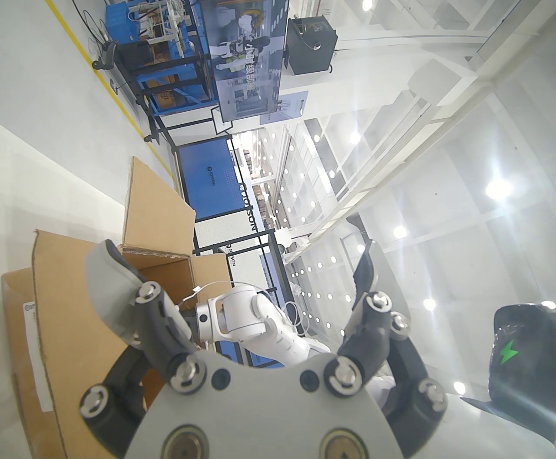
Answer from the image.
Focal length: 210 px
Operator: Which is nearer in depth, the point at (326, 321) or the point at (310, 91)? Answer in a sentence.
Robot: The point at (310, 91) is nearer.
Operator: Tell me the distance from the camera to the point at (71, 62). Answer in a sentence.
Robot: The camera is 4.3 feet from the point at (71, 62).
Operator: how far the point at (276, 77) from the point at (310, 91)
Tell me briefly.
Robot: Around 3.5 feet, point to point.
Operator: Given 7 feet, is the point at (463, 108) nearer the camera than that?
Robot: No
Operator: i need the depth for the point at (418, 18)
Tell me briefly.
Robot: 10.5 feet.
